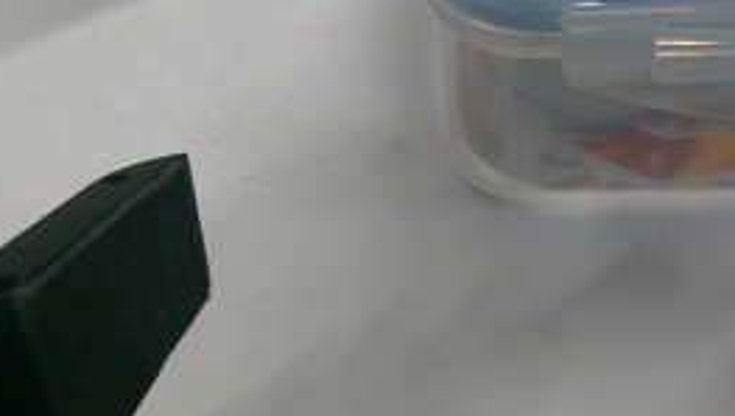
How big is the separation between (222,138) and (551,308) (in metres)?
0.094

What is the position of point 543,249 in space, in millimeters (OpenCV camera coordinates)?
(41, 10, 137)

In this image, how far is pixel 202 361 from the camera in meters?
0.135

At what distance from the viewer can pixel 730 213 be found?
0.445 ft

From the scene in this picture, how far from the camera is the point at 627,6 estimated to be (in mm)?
89

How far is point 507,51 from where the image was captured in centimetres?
9.9

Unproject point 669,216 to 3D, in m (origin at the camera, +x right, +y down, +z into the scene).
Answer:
(0.072, 0.002, 0.137)

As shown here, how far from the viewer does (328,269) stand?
0.142m

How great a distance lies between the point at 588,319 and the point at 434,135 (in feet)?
0.197

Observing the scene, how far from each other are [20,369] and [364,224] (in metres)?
0.088

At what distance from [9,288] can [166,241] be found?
2.4cm

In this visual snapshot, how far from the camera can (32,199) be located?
0.529 feet

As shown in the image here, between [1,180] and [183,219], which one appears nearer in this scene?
[183,219]

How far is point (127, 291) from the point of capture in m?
0.080

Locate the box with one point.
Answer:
(711,43)

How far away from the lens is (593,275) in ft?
0.436

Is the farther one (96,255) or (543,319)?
(543,319)
